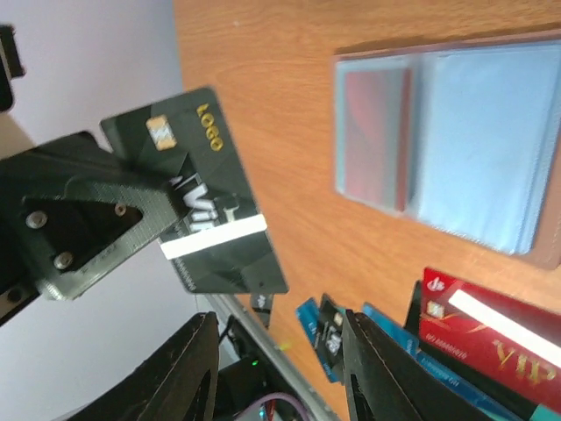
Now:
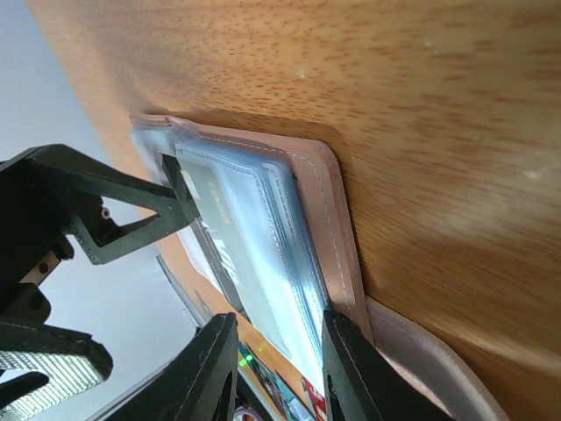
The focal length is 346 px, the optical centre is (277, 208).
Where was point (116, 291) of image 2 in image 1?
[146, 277]
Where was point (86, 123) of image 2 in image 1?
hidden
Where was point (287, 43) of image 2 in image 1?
out of view
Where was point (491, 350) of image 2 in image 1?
out of view
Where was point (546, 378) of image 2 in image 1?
out of view
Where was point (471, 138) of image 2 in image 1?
out of view
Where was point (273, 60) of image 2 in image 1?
out of view
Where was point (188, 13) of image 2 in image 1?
out of view
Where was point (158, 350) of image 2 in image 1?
hidden
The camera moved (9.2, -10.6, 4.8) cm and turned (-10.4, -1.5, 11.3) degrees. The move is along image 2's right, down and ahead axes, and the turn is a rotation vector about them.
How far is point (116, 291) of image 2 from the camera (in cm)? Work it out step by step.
Match in image 1: (146, 277)
Lens distortion: small
With the camera's turn undone = (146, 277) rotated by (10.4, 1.5, -11.3) degrees = (169, 236)
Shift in y = 236 - 291 = -55 px
Pixels from centre = 236 - 208 = 28 px
Depth = (focal length × move down - pixels from centre × move ahead) / shift = (346 × (-10.6) - 28 × 4.8) / (-55) = (-3667.6 - 134.4) / (-55) = -3802 / (-55) = 69.1 cm
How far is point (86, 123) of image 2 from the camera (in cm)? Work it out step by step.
Match in image 1: hidden, so can't triangulate
Depth ≈ 53.5 cm
